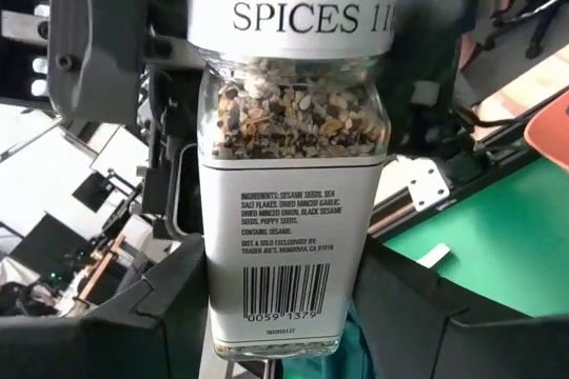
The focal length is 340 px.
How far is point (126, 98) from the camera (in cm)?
11.4
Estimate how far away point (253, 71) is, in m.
0.065
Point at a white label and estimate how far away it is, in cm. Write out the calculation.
Position in the image: (296, 30)
Endpoints: (189, 29), (392, 29)
Span in the image = 392 - 189 = 203 px
True span ≈ 3.8 cm
Distance from the camera = focal length * true span / span in the image = 340 * 3.8 / 203 = 6.4 cm
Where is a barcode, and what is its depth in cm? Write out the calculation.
Position in the image: (283, 288)
Endpoints: (245, 292), (325, 289)
Span in the image = sqrt((325 - 245)^2 + (292 - 289)^2) = 80 px
True span ≈ 2.1 cm
Distance from the camera = focal length * true span / span in the image = 340 * 2.1 / 80 = 8.9 cm
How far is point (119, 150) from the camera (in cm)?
426.8
